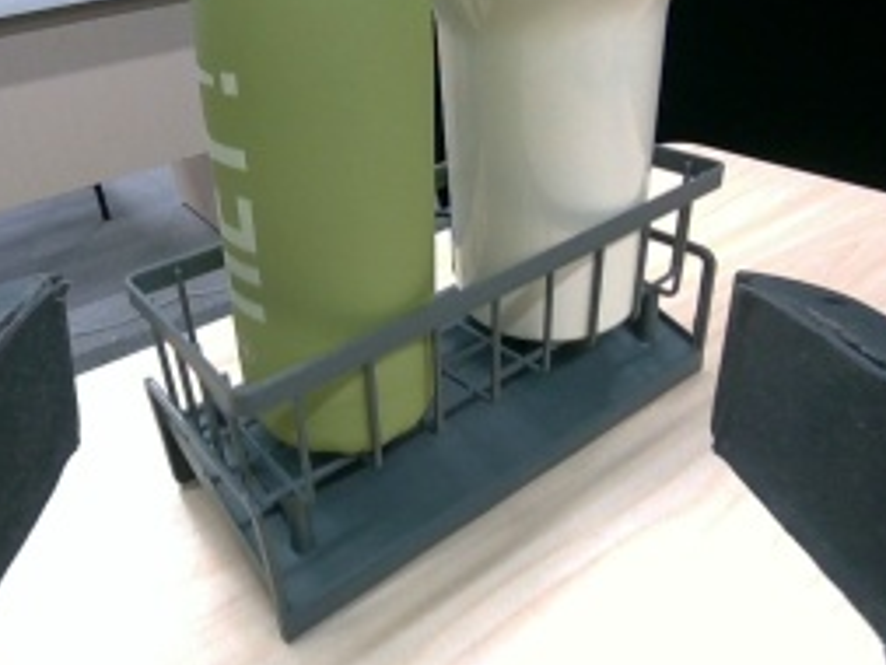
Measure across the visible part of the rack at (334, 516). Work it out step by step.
True span ~ 24.6 cm
Opposite edges: (170, 461), (700, 343)
Span in pixels = sqrt((700 - 170)**2 + (461 - 343)**2) = 543 px
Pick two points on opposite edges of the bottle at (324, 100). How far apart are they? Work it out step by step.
True span ~ 6.5 cm
Opposite edges: (203, 108), (430, 94)
Span in pixels = sqrt((430 - 203)**2 + (108 - 94)**2) = 227 px
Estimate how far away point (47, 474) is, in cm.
9.2
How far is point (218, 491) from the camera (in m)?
0.277
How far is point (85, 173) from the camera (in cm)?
154.9
